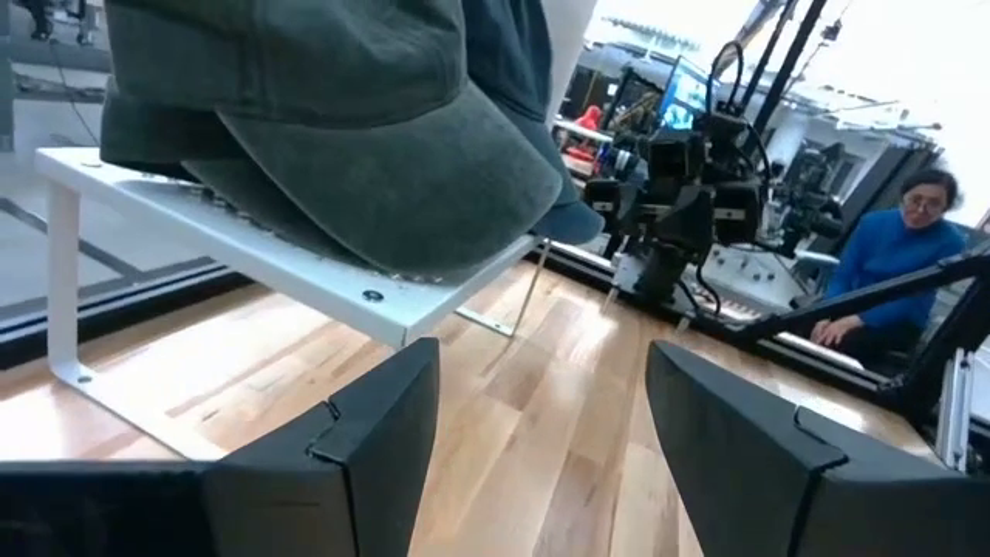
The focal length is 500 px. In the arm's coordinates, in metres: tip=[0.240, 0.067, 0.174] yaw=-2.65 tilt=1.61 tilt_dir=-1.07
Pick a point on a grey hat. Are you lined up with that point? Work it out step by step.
Grey hat: at (348, 105)
Going straight down, the gripper lands: below the picture
Error right in the picture ≈ -0.095 m
Error up in the picture ≈ 0.147 m
Picture right, in the arm's axes = (cos(yaw), sin(yaw)) = (cos(-2.65), sin(-2.65)) = (-0.882, -0.472)
Picture up, in the arm's axes = (-sin(yaw), cos(yaw)) = (0.472, -0.882)
Move = error right × picture right + error up × picture up = -0.095 × (-0.882, -0.472) + 0.147 × (0.472, -0.882) = (0.153, -0.085) m
Target = tip + move = (0.240, 0.067) + (0.153, -0.085) = (0.393, -0.018) m
Length of the move = √(0.153² + (-0.085)²) = 0.175 m
Lined up (within 0.02 m)? 0.175 ≥ 0.02, so no
